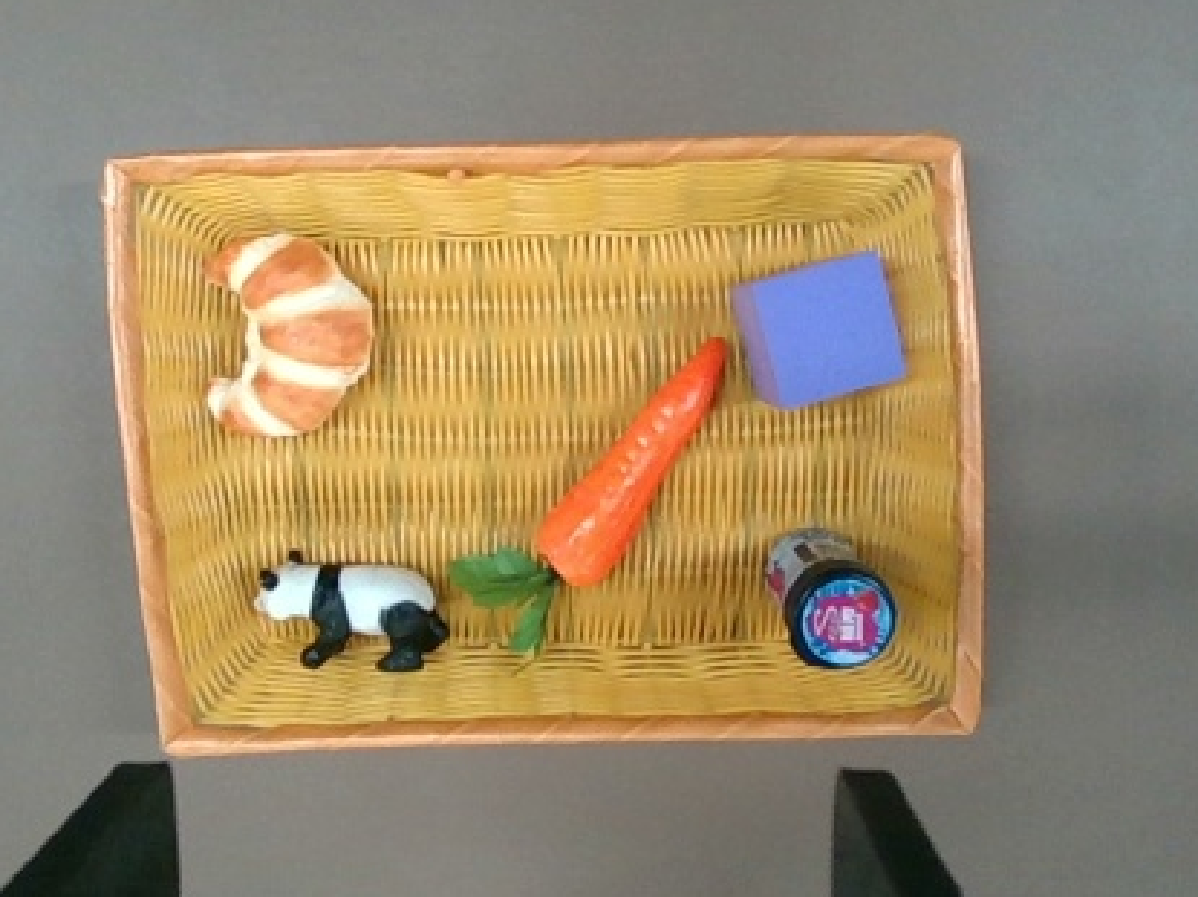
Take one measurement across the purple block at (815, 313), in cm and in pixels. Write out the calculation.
Real size ≈ 6.0 cm
Opposite edges: (804, 269), (836, 395)
Size in pixels = √((836 − 804)² + (395 − 269)²) = 130 px
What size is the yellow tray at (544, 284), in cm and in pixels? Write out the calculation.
Real size ≈ 39.7 cm
Opposite edges: (126, 455), (980, 432)
Size in pixels = √((980 − 126)² + (455 − 432)²) = 854 px
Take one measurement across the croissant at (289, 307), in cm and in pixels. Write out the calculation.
Real size ≈ 9.5 cm
Opposite edges: (288, 234), (292, 433)
Size in pixels = √((292 − 288)² + (433 − 234)²) = 199 px
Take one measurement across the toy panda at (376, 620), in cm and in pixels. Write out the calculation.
Real size ≈ 9.8 cm
Opposite edges: (255, 602), (449, 632)
Size in pixels = √((449 − 255)² + (632 − 602)²) = 196 px
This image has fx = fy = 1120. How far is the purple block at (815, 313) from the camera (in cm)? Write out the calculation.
Distance from the camera = focal length × real size ÷ size in pixels = 1120 × 6.0 ÷ 130 = 51.7 cm
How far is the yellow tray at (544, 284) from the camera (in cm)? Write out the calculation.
Distance from the camera = focal length × real size ÷ size in pixels = 1120 × 39.7 ÷ 854 = 52.1 cm
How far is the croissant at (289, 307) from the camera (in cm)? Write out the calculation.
Distance from the camera = focal length × real size ÷ size in pixels = 1120 × 9.5 ÷ 199 = 53.5 cm
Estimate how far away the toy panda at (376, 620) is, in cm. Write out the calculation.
Distance from the camera = focal length × real size ÷ size in pixels = 1120 × 9.8 ÷ 196 = 56.0 cm
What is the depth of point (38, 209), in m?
0.572
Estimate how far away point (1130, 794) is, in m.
0.606
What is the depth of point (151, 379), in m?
0.533
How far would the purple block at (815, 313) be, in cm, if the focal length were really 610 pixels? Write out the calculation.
Distance from the camera = focal length × real size ÷ size in pixels = 610 × 6.0 ÷ 130 = 28.2 cm
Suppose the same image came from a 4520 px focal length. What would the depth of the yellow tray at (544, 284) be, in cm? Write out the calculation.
Distance from the camera = focal length × real size ÷ size in pixels = 4520 × 39.7 ÷ 854 = 210.1 cm
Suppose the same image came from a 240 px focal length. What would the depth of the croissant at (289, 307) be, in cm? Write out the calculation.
Distance from the camera = focal length × real size ÷ size in pixels = 240 × 9.5 ÷ 199 = 11.5 cm
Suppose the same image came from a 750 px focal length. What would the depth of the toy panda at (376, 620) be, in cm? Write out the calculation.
Distance from the camera = focal length × real size ÷ size in pixels = 750 × 9.8 ÷ 196 = 37.5 cm
